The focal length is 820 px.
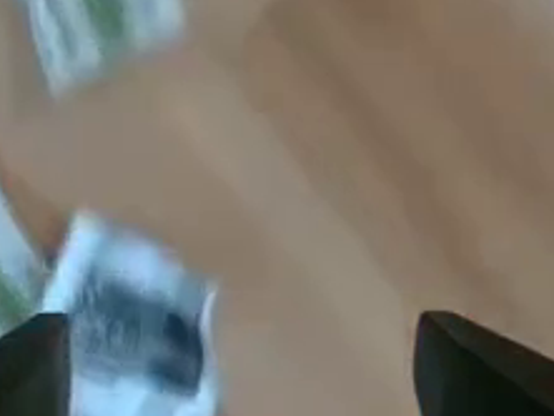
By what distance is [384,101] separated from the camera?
0.599 feet

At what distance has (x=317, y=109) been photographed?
182mm

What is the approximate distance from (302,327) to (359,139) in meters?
0.04

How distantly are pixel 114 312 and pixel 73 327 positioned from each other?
0.033ft

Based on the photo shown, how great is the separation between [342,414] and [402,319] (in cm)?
2.7

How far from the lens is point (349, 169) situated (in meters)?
0.18

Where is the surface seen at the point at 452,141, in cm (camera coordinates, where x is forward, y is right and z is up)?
(18.5, 3.8, 1.5)

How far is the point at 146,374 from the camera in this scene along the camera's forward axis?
7.34 inches

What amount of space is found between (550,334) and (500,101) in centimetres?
5.4

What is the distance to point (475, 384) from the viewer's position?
0.09 m

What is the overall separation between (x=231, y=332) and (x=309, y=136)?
1.90 inches

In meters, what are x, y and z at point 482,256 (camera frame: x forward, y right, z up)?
(0.189, 0.045, -0.011)

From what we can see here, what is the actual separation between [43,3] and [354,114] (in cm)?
7.2

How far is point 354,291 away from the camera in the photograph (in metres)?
0.19

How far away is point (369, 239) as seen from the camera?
187 mm

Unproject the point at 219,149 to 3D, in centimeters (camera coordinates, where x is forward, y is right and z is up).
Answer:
(18.2, -1.3, 1.3)

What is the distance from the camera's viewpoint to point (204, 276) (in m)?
0.19

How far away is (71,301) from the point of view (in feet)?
0.60
